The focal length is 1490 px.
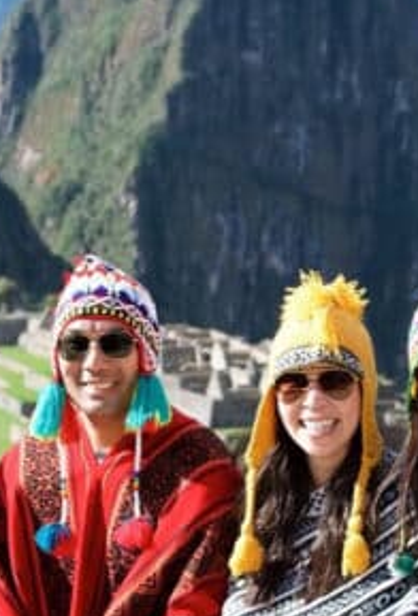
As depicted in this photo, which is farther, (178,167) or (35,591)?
(178,167)

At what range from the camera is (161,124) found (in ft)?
263

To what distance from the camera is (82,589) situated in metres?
3.26

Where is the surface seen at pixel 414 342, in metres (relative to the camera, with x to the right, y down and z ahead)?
(0.41, 0.07, 2.99)

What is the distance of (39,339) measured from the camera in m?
32.6

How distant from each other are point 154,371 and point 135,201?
73564mm

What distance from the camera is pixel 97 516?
10.9ft

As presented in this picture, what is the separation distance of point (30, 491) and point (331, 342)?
0.82 m

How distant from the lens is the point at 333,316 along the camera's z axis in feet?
10.3

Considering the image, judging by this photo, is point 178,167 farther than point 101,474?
Yes

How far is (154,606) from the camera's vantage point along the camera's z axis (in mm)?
3206

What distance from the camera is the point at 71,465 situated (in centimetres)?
343

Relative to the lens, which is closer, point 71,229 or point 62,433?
point 62,433

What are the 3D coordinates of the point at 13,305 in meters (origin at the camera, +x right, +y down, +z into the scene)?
(-5.58, -0.05, 43.10)

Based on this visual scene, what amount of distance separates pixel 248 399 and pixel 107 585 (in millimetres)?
20213

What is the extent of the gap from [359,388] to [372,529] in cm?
32

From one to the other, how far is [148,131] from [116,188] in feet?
12.2

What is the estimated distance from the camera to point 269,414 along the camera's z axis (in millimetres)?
3206

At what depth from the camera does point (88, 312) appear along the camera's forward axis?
134 inches

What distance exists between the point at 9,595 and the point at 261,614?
61 centimetres

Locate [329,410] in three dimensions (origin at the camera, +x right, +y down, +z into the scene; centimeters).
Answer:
(25, 21, 309)
